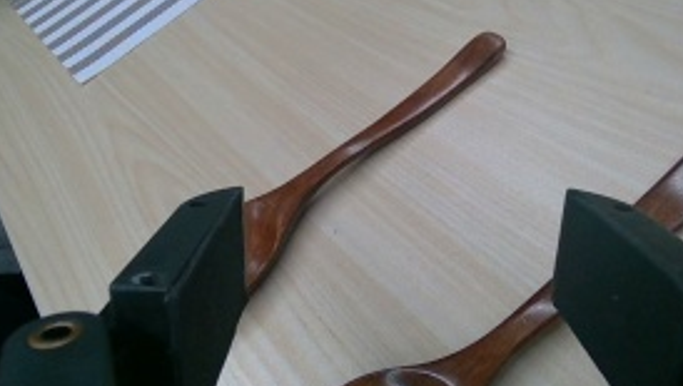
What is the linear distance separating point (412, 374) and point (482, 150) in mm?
91

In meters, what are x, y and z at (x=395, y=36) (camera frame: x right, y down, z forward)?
(0.026, -0.075, 0.258)

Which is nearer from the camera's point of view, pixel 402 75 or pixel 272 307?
pixel 272 307

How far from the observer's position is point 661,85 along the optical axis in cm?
19.6

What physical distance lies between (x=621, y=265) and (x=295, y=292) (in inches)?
5.06

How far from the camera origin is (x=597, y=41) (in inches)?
8.59

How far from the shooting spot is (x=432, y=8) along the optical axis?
262 millimetres

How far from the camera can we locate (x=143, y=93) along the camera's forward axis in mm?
294

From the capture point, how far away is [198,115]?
10.53 inches

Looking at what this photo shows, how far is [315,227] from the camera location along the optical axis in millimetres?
206

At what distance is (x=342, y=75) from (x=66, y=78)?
18.5 cm

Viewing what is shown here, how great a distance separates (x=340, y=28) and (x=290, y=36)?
1.09 inches

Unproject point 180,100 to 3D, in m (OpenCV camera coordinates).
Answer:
(-0.083, -0.048, 0.279)

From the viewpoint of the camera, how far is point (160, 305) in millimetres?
68

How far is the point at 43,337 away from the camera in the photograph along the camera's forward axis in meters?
0.066

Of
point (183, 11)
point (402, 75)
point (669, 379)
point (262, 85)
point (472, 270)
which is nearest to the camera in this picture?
point (669, 379)

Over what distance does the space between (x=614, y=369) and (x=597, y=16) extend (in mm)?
189

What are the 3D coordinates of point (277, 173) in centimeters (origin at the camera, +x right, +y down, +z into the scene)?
(-2.7, -0.8, 22.9)

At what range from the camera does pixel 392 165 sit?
0.213 metres

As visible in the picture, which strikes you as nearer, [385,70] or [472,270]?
[472,270]

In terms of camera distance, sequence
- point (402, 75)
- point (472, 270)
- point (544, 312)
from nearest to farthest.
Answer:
point (544, 312) < point (472, 270) < point (402, 75)

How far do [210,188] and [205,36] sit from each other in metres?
0.117

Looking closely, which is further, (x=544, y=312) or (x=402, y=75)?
(x=402, y=75)
